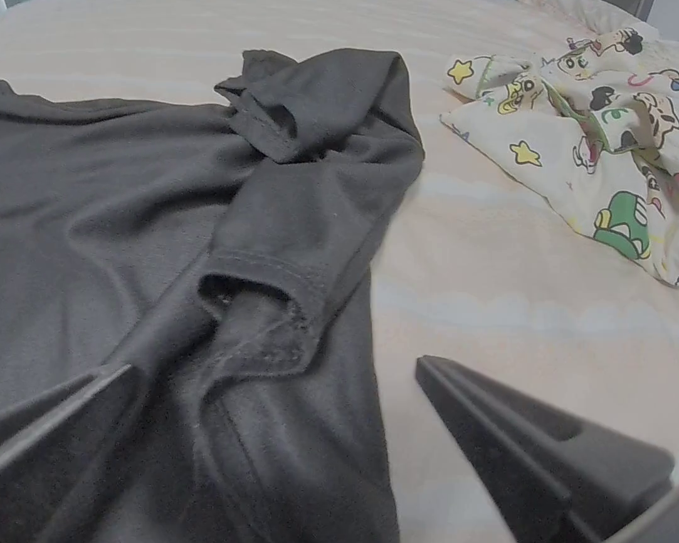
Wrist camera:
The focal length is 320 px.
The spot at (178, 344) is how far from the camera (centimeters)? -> about 10.0cm
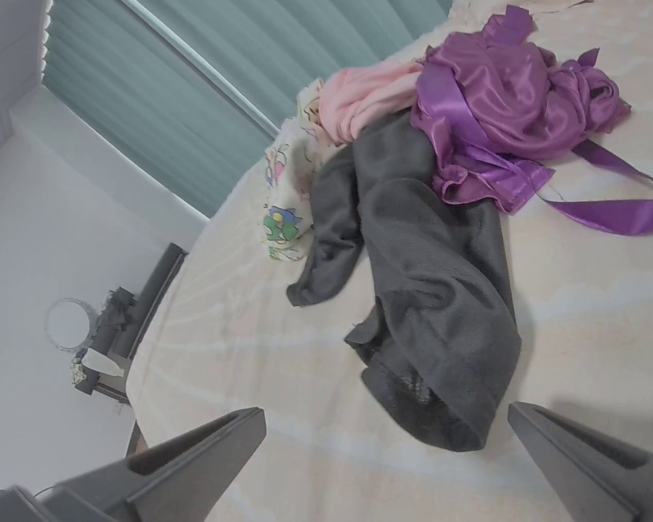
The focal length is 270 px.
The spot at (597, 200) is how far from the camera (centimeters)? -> about 9.8cm
